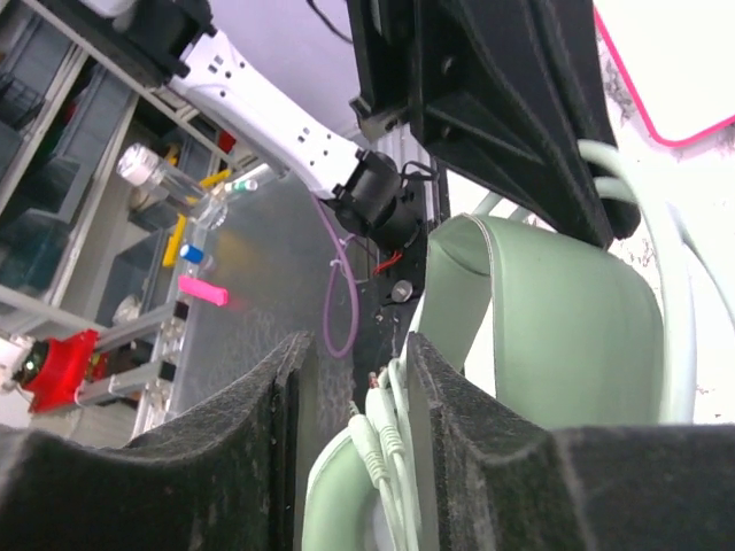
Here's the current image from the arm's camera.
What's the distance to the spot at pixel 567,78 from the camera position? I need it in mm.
148mm.

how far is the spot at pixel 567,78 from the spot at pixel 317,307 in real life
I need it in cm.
58.8cm.

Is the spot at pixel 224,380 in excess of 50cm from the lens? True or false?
True.

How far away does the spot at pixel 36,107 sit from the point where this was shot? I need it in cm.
215.3cm.

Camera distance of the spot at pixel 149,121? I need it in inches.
104.5in.

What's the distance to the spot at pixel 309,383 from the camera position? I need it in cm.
13.4cm.

